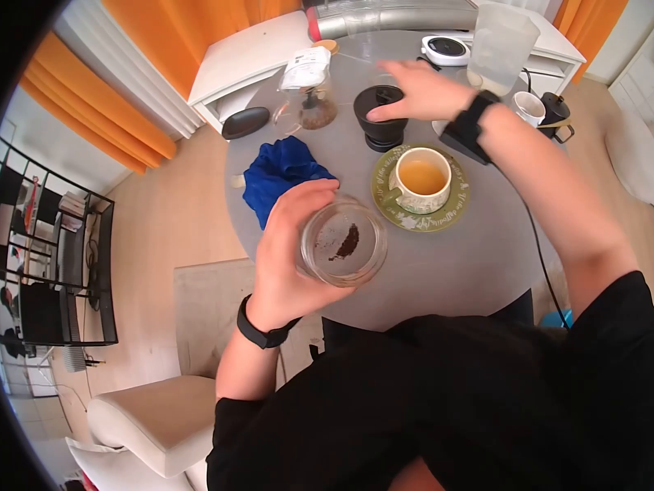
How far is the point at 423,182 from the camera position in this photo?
0.376 m

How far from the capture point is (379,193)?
39.5cm

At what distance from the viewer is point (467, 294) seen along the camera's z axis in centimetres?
35.2

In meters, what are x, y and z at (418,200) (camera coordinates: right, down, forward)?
(0.132, -0.066, 0.348)

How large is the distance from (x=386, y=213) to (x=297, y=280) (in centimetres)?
21.8

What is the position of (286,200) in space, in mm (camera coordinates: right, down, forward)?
(-33, -36, 202)

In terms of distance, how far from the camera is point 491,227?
369mm

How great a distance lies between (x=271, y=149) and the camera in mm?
425

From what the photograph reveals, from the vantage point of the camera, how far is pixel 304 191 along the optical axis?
0.209 m

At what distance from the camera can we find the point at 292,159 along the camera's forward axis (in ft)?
1.367

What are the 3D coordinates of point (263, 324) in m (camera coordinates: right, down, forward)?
(-0.067, 0.080, 0.246)

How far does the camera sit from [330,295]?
0.763 ft

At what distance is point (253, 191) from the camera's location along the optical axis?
40.4cm

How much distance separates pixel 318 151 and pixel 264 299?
13.50 inches

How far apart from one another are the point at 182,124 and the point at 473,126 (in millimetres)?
1619

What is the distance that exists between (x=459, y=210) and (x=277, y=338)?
324 mm
